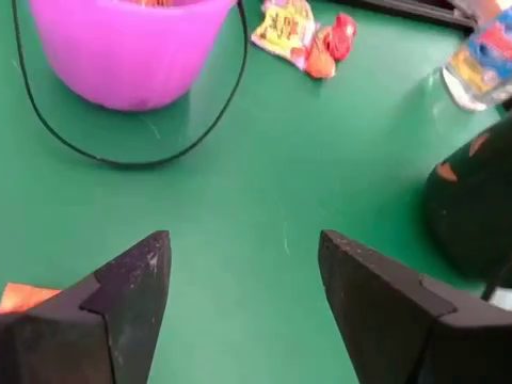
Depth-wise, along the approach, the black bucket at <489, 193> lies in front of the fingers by 181 millimetres.
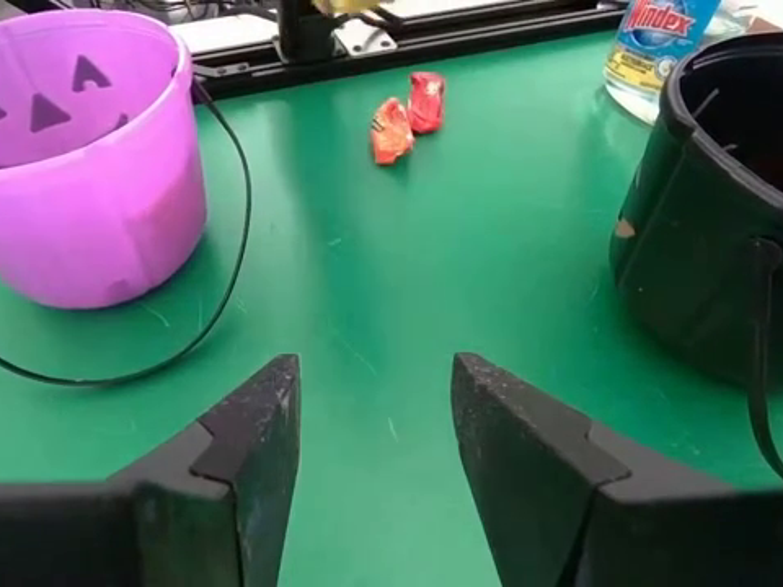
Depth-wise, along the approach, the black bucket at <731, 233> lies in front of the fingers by 132 millimetres.
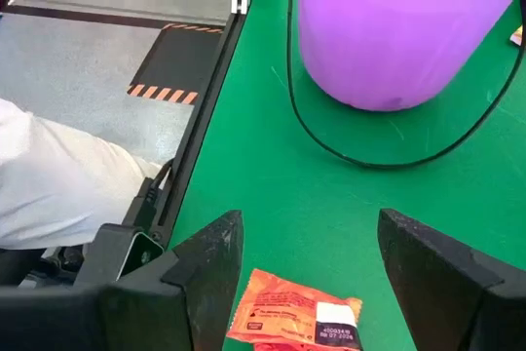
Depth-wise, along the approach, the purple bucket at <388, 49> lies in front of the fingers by 136 millimetres.
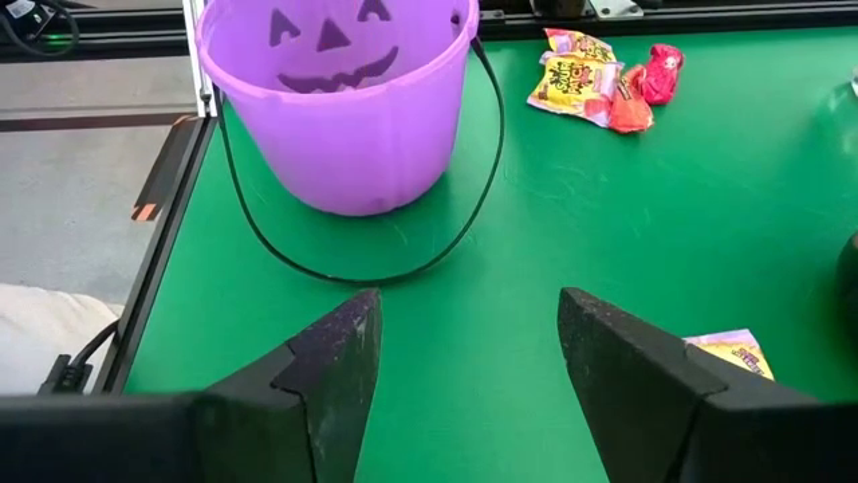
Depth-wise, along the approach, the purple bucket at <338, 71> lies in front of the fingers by 317 millimetres.
